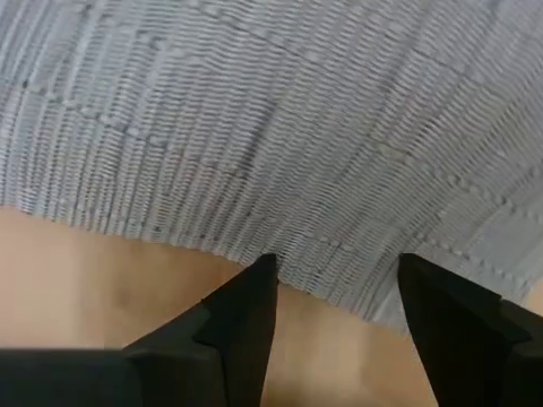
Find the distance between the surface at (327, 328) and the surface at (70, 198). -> 83 mm.
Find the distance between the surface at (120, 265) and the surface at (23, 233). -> 28 mm.
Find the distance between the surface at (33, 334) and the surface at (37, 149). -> 54 mm.
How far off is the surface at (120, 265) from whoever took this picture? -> 110 mm.
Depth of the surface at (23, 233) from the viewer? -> 109 mm.
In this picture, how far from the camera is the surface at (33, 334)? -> 114 mm.
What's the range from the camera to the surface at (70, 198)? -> 107 mm.
